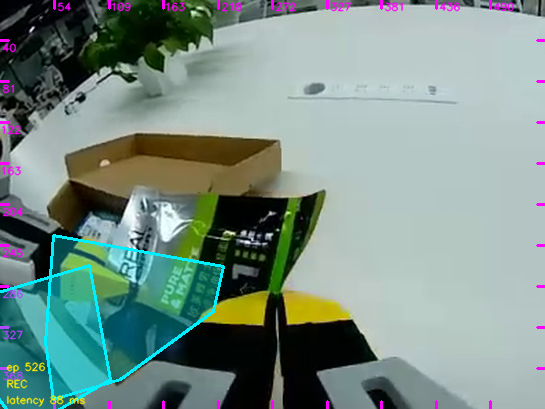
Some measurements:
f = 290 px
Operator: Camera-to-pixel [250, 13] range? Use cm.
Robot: 267.5
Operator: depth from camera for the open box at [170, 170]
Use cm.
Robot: 39.3
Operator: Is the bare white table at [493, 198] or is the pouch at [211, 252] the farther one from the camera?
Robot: bare white table
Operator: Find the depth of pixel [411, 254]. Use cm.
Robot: 25.2
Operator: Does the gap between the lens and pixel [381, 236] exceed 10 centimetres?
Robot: yes
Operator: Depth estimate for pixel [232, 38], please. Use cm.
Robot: 88.7
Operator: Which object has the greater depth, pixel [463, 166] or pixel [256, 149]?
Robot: pixel [256, 149]
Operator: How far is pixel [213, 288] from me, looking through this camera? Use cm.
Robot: 14.7
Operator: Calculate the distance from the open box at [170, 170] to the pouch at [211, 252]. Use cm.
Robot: 27.2
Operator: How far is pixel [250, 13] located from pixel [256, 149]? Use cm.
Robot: 307.8
